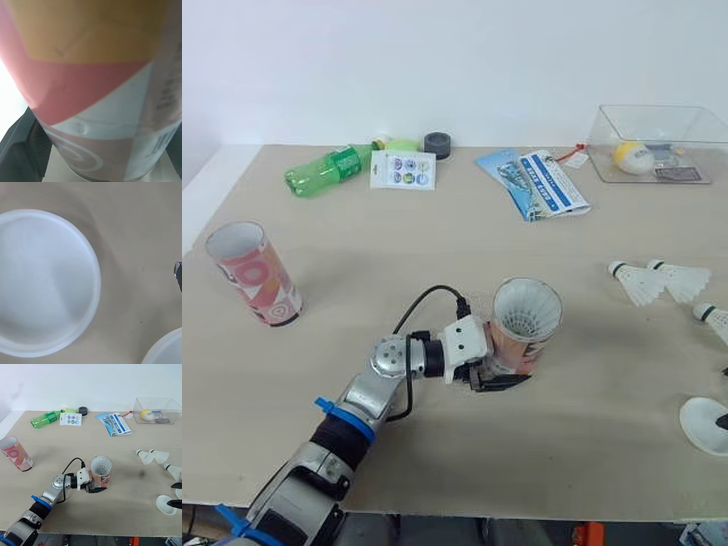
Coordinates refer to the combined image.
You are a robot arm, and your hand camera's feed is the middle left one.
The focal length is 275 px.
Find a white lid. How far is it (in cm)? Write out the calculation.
Pixel: (33, 280)
Edge pixels: (8, 212), (61, 349)
Apparent span = sqrt((61 - 8)^2 + (349 - 212)^2) = 147 px
Physical span: about 7.3 cm
Distance = focal length * physical span / apparent span = 275 * 7.3 / 147 = 13.7 cm
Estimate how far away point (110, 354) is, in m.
0.139
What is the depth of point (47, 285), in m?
0.137
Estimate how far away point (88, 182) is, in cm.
14.8
